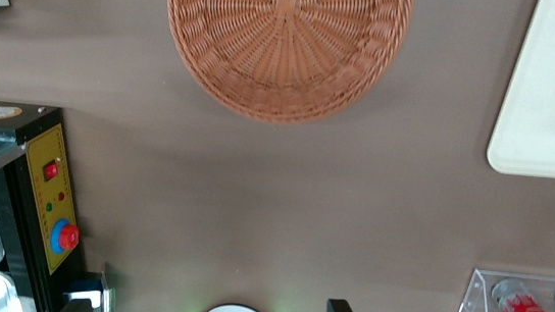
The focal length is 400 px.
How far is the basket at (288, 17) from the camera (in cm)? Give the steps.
Real size ~ 28.8 cm
Opposite edges: (170, 25), (406, 25)
Size in pixels = 406 - 170 = 236 px
Distance = focal length * real size / size in pixels = 400 * 28.8 / 236 = 48.8 cm
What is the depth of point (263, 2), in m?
0.52
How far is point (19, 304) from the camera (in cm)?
67.0
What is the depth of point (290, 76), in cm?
55.1
